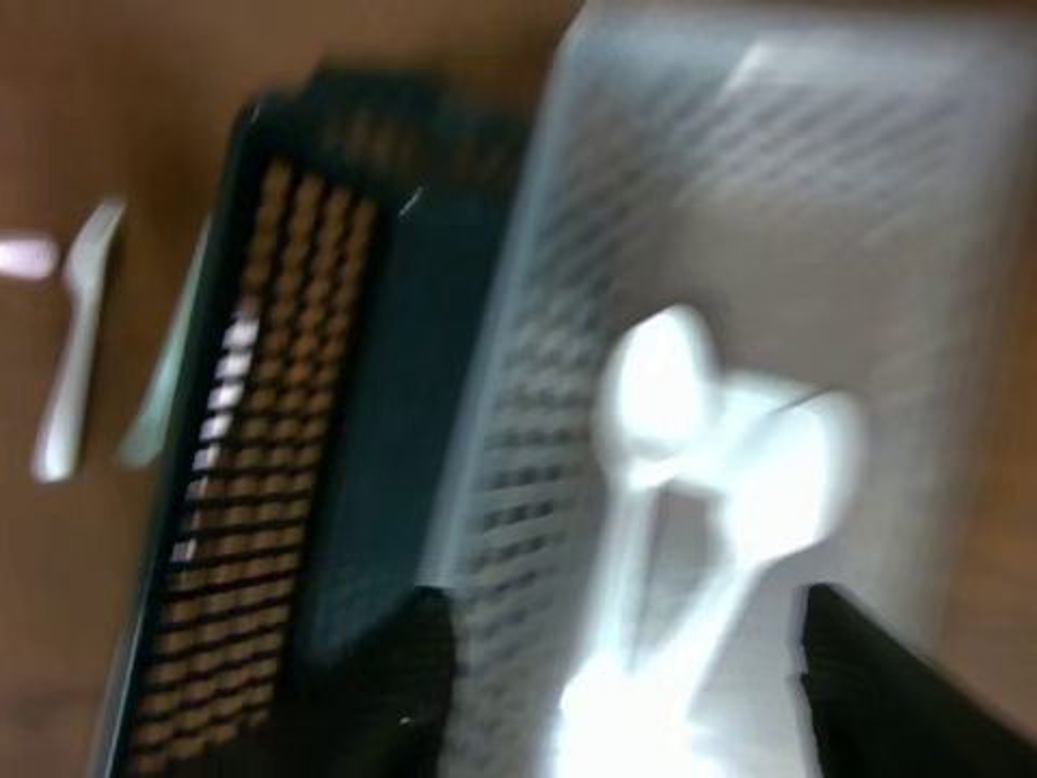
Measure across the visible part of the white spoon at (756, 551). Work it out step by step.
Physical span ~ 13.6 cm
Opposite edges: (677, 718), (832, 394)
Span in the image = sqrt((832 - 677)**2 + (718 - 394)**2) = 359 px
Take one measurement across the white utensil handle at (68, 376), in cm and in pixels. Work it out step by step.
Physical span ~ 10.4 cm
Opposite edges: (51, 480), (81, 299)
Span in the image = sqrt((81 - 51)**2 + (480 - 299)**2) = 183 px
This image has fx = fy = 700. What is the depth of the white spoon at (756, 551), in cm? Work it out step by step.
Depth = focal length * physical span / span in the image = 700 * 13.6 / 359 = 26.5 cm
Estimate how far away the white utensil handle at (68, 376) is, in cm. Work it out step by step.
Depth = focal length * physical span / span in the image = 700 * 10.4 / 183 = 39.8 cm
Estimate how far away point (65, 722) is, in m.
0.39
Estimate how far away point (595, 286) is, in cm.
25.0
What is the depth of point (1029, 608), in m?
0.23
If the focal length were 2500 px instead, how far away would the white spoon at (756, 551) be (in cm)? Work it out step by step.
Depth = focal length * physical span / span in the image = 2500 * 13.6 / 359 = 94.7 cm
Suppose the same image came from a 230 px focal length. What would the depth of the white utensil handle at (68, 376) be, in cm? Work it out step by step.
Depth = focal length * physical span / span in the image = 230 * 10.4 / 183 = 13.1 cm
